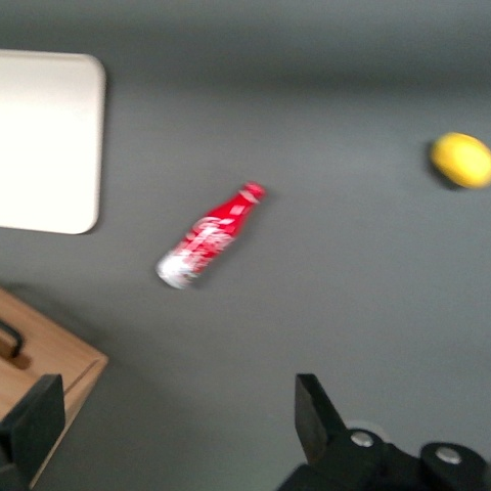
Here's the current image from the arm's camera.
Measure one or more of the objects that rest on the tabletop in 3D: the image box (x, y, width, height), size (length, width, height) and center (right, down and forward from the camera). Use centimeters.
- red soda bottle: [157, 182, 108, 106]; [19.9, 5.5, 4.3]; [-5.1, -1.7, 59.4] cm

